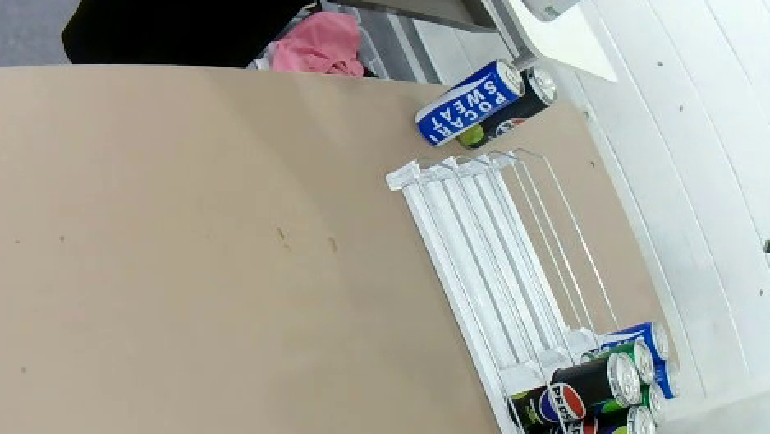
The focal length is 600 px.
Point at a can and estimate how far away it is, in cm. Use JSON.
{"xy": [493, 87], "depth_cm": 63.8}
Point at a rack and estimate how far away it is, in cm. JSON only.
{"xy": [493, 216], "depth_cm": 74.2}
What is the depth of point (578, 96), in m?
2.07
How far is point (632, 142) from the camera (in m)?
1.97
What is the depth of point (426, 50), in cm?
245.3
